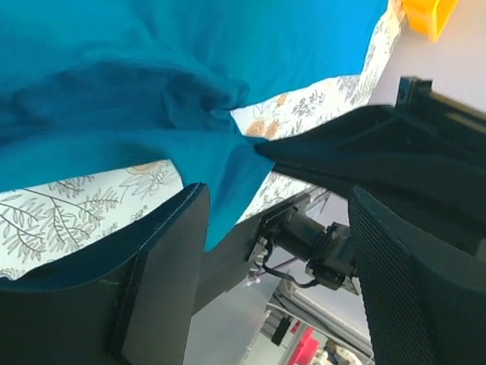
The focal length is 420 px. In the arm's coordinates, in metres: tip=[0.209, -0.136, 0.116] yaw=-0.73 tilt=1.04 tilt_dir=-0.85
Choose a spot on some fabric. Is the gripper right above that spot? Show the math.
Fabric: at (120, 12)
Going straight down, the gripper lands at: (74, 82)
Offset right in the picture ≈ 0.034 m
Offset up in the picture ≈ 0.013 m
Picture right, in the arm's axes = (cos(yaw), sin(yaw)) = (cos(-0.73), sin(-0.73)) = (0.745, -0.667)
Picture up, in the arm's axes = (-sin(yaw), cos(yaw)) = (0.667, 0.745)
Move = offset right × picture right + offset up × picture up = 0.034 × (0.745, -0.667) + 0.013 × (0.667, 0.745) = (0.034, -0.013) m
Goal = tip + move = (0.209, -0.136) + (0.034, -0.013) = (0.243, -0.149) m
Length of the move = √(0.034² + (-0.013)²) = 0.036 m
Lined up (within 0.02 m)? 0.036 ≥ 0.02, so no
